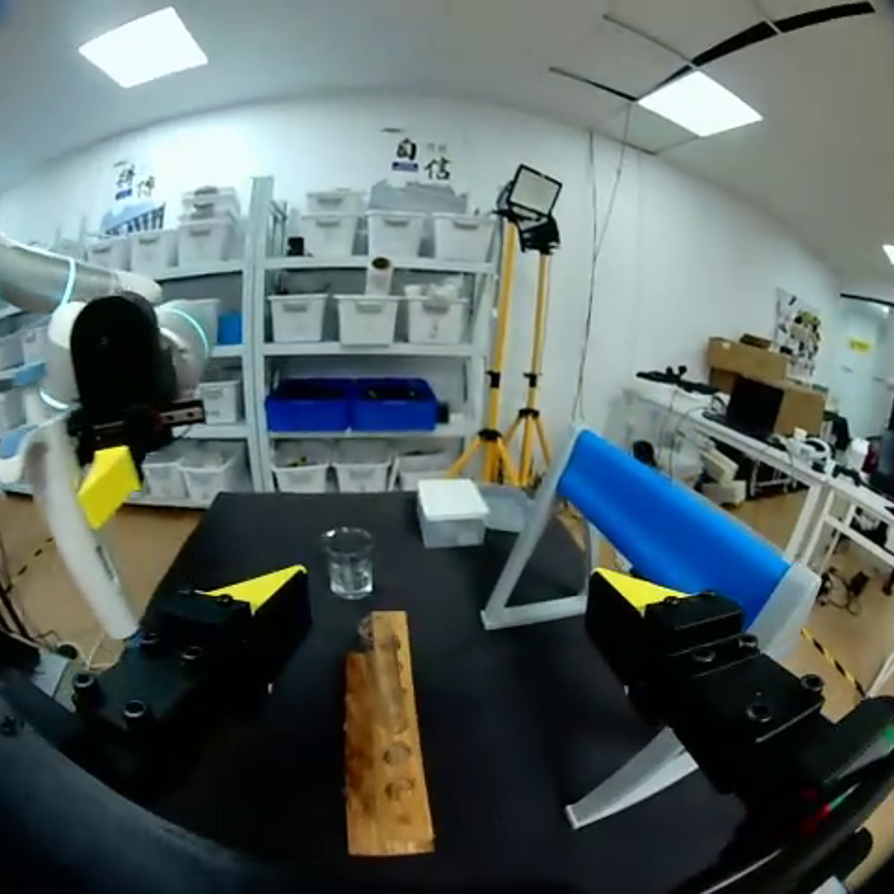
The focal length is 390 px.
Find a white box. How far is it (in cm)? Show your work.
Pixel: (453, 513)
Edges: (418, 514), (488, 514)
Apparent span = 488 − 418 = 70 px
Physical span ≈ 11.4 cm
Depth = focal length × physical span ÷ apparent span = 390 × 11.4 ÷ 70 = 63.5 cm
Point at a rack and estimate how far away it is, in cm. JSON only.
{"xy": [390, 747], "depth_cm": 22.0}
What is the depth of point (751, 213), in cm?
247.7
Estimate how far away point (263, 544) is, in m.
0.59
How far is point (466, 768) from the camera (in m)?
0.27
